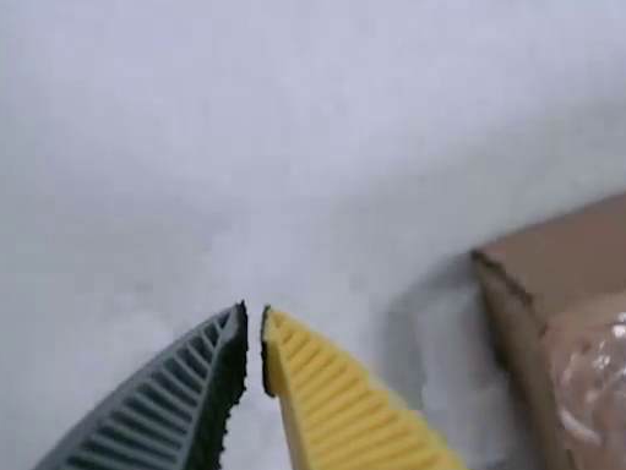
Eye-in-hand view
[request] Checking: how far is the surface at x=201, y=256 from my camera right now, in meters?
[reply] Roughly 0.148 meters from the viewpoint.
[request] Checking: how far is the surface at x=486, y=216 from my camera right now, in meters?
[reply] Roughly 0.148 meters from the viewpoint.
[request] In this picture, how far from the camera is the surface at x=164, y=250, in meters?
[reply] 0.148 meters or so.
